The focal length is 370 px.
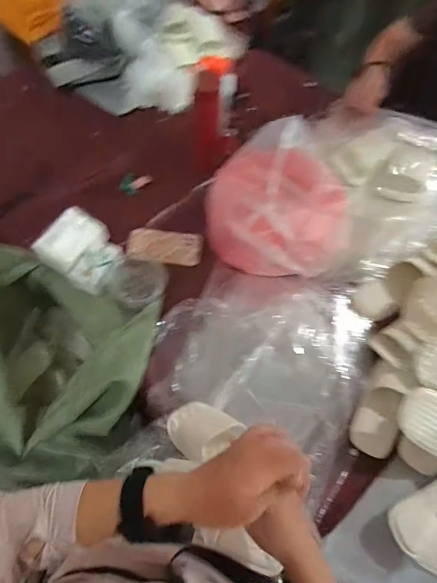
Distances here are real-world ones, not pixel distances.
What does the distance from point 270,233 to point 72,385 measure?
1.608ft

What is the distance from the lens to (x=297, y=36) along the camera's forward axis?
1.74 meters

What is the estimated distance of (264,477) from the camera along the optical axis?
0.991 feet

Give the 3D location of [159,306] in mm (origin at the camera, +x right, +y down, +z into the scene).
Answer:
(-126, 37, 772)

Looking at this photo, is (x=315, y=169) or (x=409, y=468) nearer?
(x=409, y=468)

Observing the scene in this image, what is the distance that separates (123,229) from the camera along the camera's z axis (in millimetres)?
1068

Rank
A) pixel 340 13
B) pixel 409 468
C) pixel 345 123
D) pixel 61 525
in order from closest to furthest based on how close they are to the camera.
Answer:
1. pixel 61 525
2. pixel 409 468
3. pixel 345 123
4. pixel 340 13

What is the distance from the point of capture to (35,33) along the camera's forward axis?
116.0 centimetres

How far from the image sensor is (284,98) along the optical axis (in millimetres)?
1178

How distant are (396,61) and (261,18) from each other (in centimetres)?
78.5

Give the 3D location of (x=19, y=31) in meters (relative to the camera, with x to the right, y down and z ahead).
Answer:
(-0.572, -0.725, 1.153)

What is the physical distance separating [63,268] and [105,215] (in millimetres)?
288

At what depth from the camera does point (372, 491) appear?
636mm

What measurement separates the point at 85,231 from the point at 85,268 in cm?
7.8

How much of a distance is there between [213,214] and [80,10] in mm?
690

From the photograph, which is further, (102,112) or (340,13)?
(340,13)

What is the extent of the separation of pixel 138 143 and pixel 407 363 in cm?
89.7

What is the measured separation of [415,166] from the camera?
886mm

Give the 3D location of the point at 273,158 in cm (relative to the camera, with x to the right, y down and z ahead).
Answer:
(11.0, -26.2, 81.2)

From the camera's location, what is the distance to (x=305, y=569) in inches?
13.91

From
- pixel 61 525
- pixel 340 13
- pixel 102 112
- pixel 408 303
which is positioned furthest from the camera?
pixel 340 13

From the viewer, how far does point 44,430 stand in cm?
71.1

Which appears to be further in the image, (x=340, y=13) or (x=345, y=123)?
(x=340, y=13)
